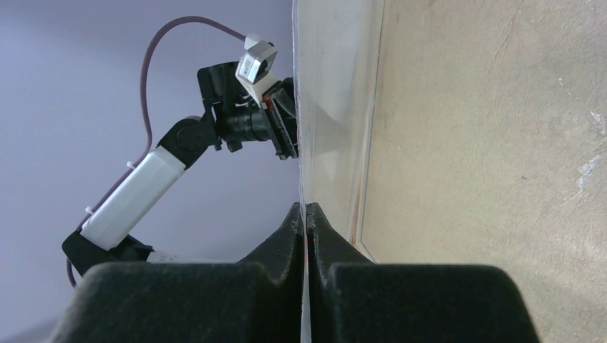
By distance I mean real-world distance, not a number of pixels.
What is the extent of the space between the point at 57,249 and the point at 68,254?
412mm

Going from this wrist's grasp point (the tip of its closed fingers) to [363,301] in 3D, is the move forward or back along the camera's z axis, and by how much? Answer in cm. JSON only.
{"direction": "back", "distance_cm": 11.8}

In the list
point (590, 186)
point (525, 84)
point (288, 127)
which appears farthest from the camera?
point (288, 127)

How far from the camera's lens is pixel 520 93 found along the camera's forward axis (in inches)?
7.62

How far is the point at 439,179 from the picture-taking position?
0.911ft

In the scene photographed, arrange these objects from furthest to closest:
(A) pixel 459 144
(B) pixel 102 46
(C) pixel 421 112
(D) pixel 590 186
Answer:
(B) pixel 102 46 > (C) pixel 421 112 > (A) pixel 459 144 > (D) pixel 590 186

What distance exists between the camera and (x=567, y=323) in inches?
6.96

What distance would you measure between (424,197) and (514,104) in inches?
4.99

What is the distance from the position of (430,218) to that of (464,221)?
46mm

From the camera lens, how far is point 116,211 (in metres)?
0.461

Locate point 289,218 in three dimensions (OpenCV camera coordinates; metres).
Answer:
(-0.007, 0.016, 0.118)

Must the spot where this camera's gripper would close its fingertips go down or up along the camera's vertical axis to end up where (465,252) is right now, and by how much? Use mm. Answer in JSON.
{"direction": "down", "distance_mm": 47}

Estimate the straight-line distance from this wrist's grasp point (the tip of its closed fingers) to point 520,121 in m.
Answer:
0.152

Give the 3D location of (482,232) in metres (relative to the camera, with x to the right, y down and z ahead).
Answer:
(0.131, 0.042, 0.234)

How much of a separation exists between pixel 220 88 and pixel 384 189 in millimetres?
274

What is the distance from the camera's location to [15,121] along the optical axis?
691 mm

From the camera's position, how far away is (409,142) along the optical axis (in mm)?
321

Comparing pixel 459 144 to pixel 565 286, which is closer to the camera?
pixel 565 286

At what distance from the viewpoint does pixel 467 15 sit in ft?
0.759

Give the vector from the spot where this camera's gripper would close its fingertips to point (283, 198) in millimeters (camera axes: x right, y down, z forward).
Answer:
(-71, 45, 717)

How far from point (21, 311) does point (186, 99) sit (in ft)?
2.176

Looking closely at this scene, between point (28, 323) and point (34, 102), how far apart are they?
54.6 centimetres

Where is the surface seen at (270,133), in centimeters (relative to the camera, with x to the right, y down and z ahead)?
(-5.3, -5.9, 43.2)

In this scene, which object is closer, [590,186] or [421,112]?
[590,186]

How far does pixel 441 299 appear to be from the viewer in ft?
0.104

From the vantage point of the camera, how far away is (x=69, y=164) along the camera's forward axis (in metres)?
0.731

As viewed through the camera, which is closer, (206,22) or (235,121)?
(235,121)
